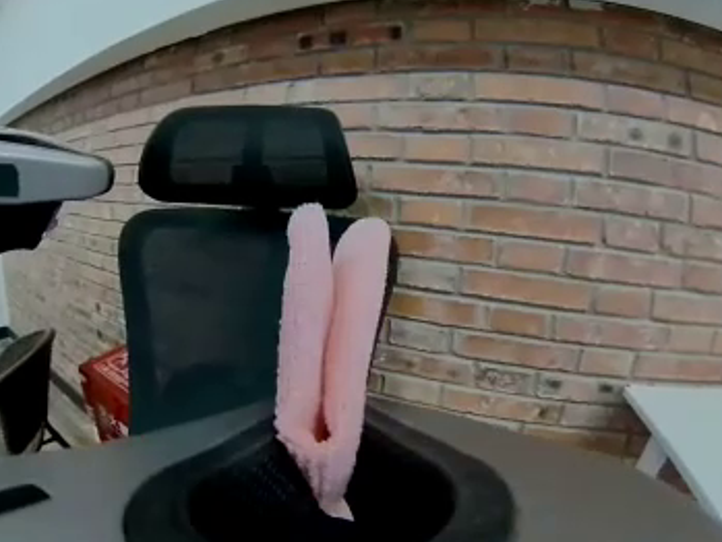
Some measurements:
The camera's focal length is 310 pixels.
Query: Ignore everything else; how wide is the headrest near [220, 156]? Report lengths in inches.
Result: 7.1 in
Query: What's the depth of the headrest near [220, 156] in this frame? Report lengths in inches.
Result: Approximately 20.2 in.
Query: Tell me the distance between the camera and the backrest near [201, 269]. Report lengths in inches.
Result: 22.5 in or so.
